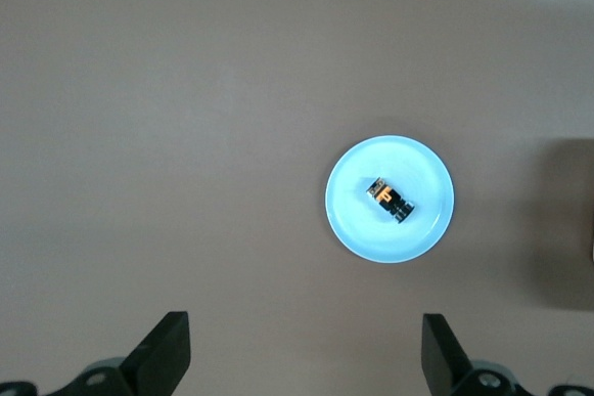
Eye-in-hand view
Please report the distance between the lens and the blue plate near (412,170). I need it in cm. 58.3 cm
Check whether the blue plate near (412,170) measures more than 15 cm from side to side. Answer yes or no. Yes
